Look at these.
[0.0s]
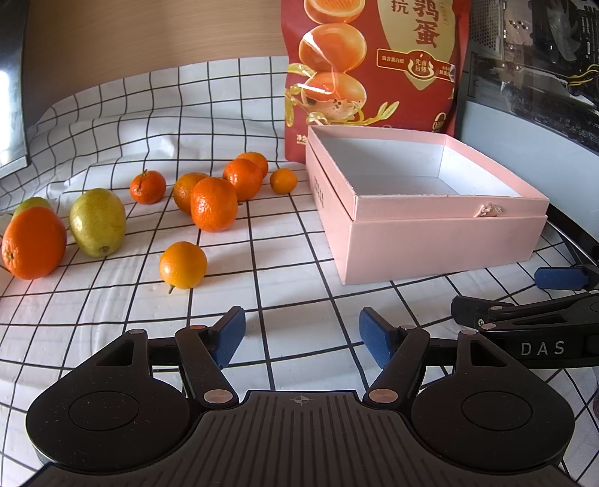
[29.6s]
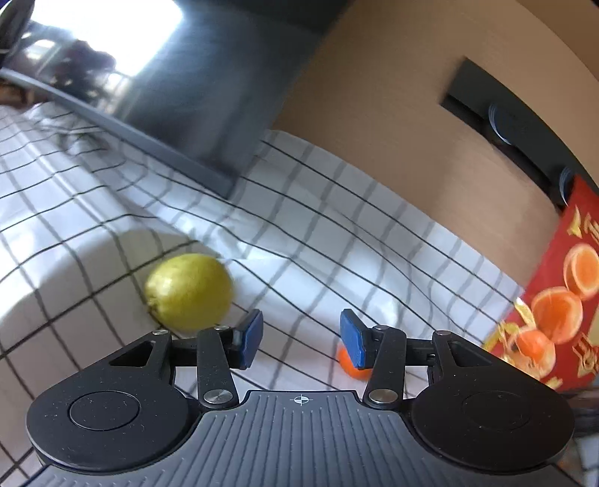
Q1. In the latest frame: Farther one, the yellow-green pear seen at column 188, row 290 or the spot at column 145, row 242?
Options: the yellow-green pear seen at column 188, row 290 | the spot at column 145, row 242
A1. the spot at column 145, row 242

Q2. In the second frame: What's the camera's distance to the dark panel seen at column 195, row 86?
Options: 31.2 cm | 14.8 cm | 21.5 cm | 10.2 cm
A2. 21.5 cm

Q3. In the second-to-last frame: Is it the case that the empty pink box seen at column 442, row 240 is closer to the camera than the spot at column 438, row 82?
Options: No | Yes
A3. Yes

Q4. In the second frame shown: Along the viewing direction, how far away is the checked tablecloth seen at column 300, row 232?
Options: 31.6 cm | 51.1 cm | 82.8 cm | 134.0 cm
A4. 31.6 cm

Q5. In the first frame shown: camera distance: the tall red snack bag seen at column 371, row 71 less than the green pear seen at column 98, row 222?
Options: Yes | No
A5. No

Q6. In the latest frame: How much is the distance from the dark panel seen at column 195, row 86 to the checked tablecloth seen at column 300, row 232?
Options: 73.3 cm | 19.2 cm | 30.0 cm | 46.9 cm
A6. 19.2 cm

